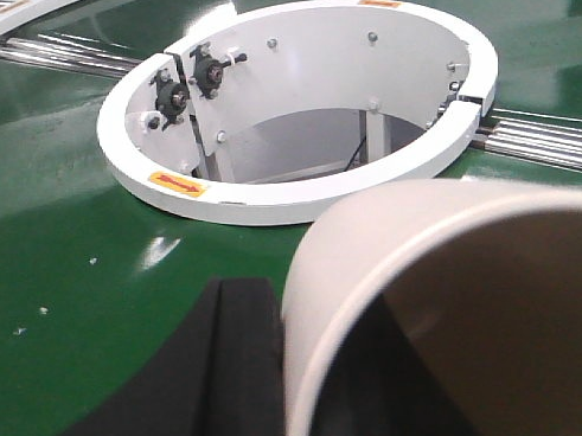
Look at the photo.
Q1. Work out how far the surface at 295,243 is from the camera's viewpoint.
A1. 66.5 cm or so.

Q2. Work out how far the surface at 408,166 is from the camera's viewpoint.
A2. 68.6 cm or so.

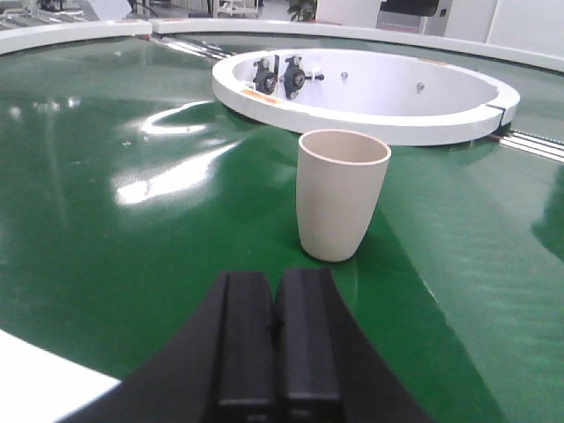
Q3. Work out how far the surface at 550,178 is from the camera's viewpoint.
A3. 59.2 cm or so.

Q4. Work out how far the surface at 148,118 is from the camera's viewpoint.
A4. 68.6 cm or so.

